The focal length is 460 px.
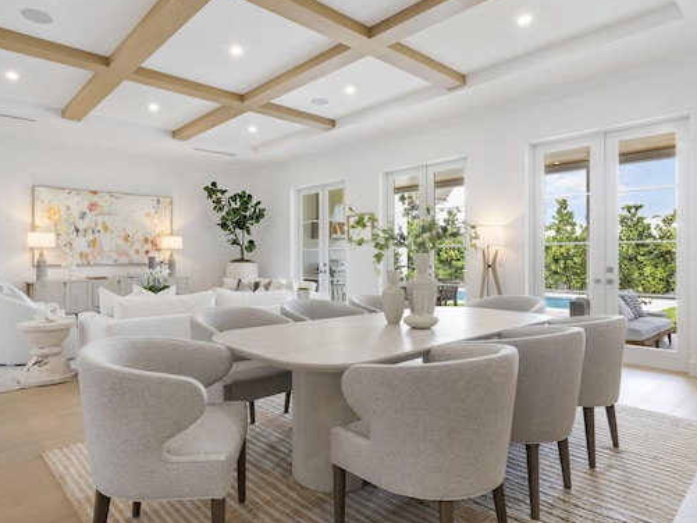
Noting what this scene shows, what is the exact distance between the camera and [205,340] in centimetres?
252

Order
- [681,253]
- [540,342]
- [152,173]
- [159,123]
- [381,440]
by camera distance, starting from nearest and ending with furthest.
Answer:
1. [381,440]
2. [540,342]
3. [681,253]
4. [159,123]
5. [152,173]

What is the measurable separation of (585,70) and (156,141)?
18.1 feet

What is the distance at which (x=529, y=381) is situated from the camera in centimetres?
196

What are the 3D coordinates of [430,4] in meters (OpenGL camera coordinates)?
(0.58, 1.82, -3.27)

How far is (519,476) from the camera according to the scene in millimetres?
2311

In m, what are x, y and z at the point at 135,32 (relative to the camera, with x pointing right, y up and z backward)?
(-1.72, 1.84, -3.60)

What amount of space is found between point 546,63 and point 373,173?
9.89 feet

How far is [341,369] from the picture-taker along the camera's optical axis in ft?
5.38

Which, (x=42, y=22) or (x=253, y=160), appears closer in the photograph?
(x=42, y=22)

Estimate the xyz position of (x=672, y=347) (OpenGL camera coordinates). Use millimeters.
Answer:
(3034, -802, -4453)

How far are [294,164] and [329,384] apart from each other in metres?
6.66

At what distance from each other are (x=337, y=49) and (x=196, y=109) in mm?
2513

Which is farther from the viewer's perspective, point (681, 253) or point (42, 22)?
point (681, 253)

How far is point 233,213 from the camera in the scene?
8265 mm

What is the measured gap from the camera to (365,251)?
7.08 m

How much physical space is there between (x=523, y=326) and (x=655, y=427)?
1.38m

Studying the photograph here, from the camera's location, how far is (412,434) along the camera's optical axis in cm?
146

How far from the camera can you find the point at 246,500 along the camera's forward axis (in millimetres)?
2025

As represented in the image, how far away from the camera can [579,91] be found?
4818mm

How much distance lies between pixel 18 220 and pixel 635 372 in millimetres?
8015

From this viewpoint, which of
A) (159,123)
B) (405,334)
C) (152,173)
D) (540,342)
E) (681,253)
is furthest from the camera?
(152,173)

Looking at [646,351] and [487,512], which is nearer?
[487,512]
